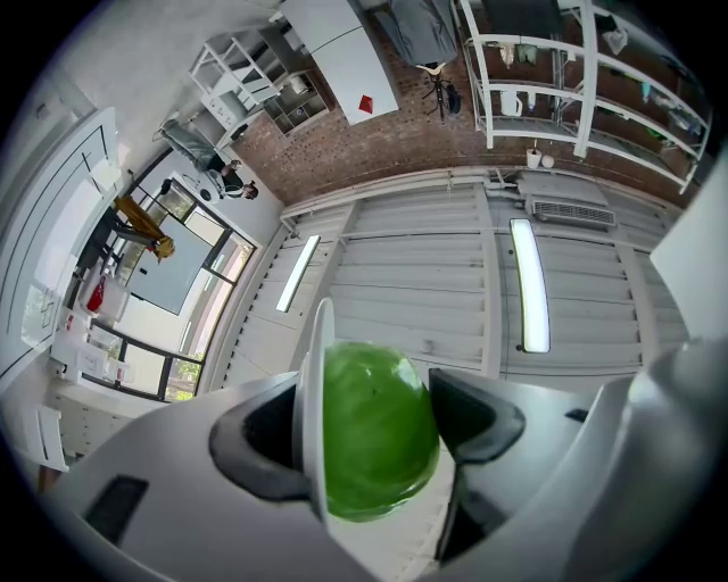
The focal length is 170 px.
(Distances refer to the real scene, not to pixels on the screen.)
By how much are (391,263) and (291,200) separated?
9.322 feet

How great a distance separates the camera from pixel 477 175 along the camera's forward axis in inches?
65.62

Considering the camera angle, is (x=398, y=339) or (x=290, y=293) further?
(x=290, y=293)

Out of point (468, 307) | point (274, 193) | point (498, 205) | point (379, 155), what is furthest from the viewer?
point (274, 193)

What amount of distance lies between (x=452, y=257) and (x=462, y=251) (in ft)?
0.461

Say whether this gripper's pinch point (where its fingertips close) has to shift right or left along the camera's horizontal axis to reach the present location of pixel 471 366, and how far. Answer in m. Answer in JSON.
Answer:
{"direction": "right", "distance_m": 0.874}

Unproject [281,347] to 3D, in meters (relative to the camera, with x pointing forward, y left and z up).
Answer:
(2.156, 1.155, -0.773)

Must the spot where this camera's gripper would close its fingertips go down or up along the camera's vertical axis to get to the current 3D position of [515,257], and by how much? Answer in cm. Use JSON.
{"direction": "up", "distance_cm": 33.2}

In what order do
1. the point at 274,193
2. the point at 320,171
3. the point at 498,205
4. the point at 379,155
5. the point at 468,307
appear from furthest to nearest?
the point at 274,193 → the point at 320,171 → the point at 379,155 → the point at 498,205 → the point at 468,307

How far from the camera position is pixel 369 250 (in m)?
2.304

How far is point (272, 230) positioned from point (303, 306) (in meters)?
2.216

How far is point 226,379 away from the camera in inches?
94.64

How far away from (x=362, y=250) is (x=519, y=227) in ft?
6.048

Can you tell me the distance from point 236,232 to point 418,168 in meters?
3.475

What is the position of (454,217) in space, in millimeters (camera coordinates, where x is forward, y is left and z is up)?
(2020, -1160, 965)

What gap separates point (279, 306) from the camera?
2005mm

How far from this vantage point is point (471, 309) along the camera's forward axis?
1.455 m

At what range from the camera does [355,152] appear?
2.129 metres

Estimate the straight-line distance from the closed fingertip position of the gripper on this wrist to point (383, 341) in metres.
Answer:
1.623

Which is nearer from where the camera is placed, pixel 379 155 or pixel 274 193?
pixel 379 155

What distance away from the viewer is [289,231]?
361.1cm

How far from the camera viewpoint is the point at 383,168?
228.4cm

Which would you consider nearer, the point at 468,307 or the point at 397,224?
the point at 468,307

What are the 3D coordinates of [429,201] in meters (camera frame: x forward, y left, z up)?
(2.323, -0.946, 1.337)

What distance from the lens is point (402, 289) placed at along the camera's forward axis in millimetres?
1845

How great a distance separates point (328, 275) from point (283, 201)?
256.8 centimetres

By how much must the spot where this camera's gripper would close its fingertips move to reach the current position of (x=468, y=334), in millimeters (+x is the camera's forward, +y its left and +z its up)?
(1263, -895, -336)
